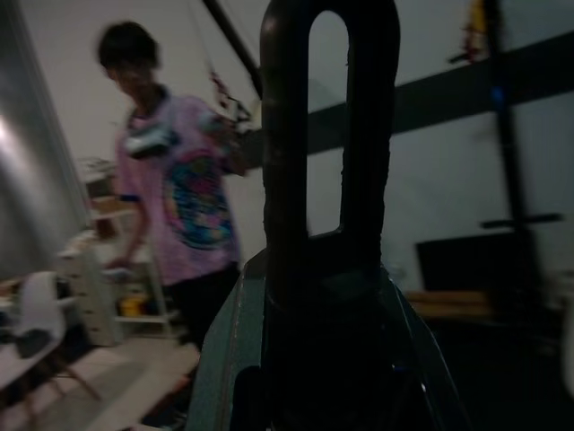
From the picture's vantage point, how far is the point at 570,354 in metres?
0.873

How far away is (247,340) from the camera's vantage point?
0.216 ft

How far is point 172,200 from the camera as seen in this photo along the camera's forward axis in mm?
1299

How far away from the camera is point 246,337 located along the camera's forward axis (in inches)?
2.61

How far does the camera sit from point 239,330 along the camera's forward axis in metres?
0.067
